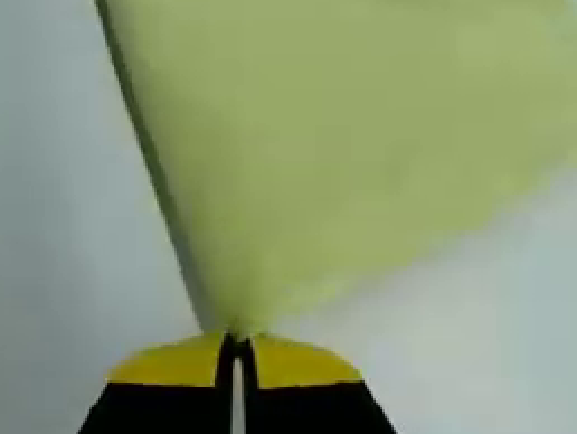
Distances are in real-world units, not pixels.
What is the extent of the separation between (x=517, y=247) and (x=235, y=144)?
0.108 metres

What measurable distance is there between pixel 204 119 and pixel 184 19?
0.150 ft

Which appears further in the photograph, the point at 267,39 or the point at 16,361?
the point at 267,39

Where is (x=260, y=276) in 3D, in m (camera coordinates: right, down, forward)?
(-0.008, 0.018, 0.146)

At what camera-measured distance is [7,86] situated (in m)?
0.160

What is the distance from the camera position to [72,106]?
16.0 cm

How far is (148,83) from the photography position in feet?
0.530

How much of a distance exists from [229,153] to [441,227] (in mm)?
76

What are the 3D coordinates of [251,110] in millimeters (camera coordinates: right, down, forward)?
(-13, -36, 159)

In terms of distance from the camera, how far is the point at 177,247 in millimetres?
149

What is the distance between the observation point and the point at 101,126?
159mm

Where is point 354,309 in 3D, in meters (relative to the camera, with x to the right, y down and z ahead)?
(0.021, 0.030, 0.149)

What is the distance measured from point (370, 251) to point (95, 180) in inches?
3.74

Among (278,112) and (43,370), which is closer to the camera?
(43,370)

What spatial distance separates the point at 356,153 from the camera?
0.159 meters

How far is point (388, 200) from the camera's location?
15.5 centimetres

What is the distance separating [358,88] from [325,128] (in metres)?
0.022

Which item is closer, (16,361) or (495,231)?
(16,361)

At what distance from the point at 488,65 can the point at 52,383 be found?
7.73 inches

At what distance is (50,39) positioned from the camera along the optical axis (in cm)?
16.8

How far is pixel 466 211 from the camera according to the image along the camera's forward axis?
0.520 feet
